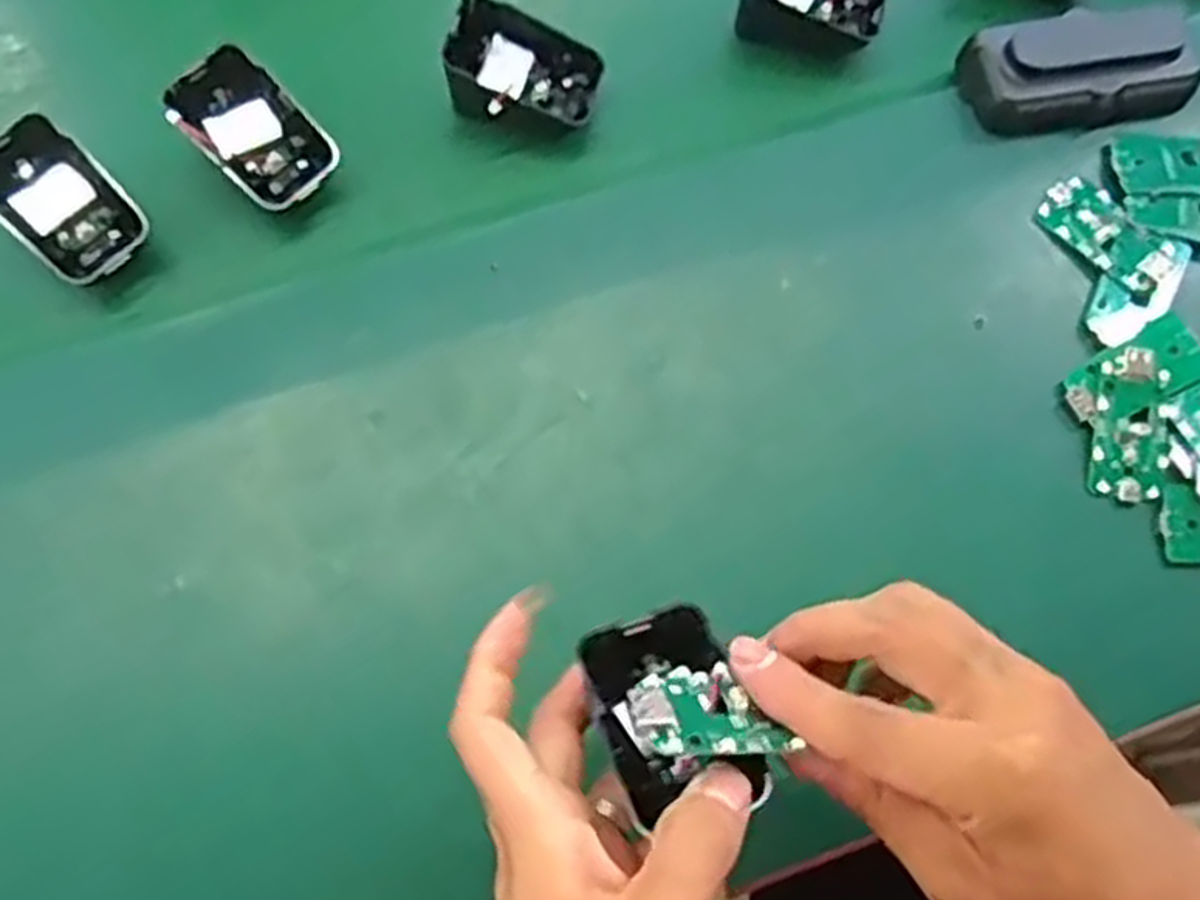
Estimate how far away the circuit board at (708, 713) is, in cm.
31.1
